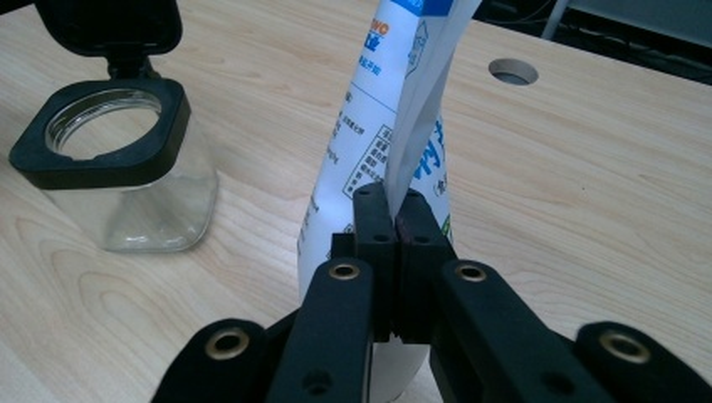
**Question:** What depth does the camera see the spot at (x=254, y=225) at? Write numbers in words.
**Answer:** Twenty-five centimetres

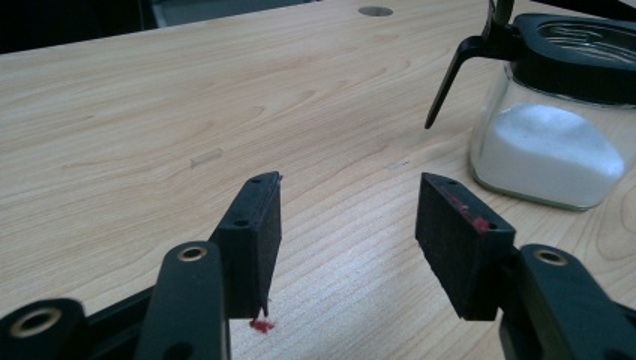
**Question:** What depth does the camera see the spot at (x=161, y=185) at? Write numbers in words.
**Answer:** Twenty centimetres

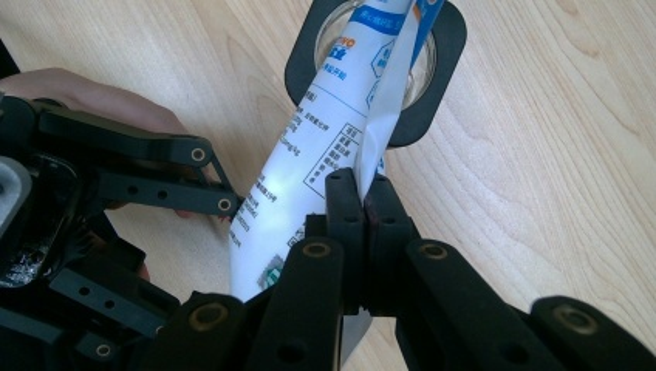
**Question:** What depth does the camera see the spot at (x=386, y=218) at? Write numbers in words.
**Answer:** Eight centimetres

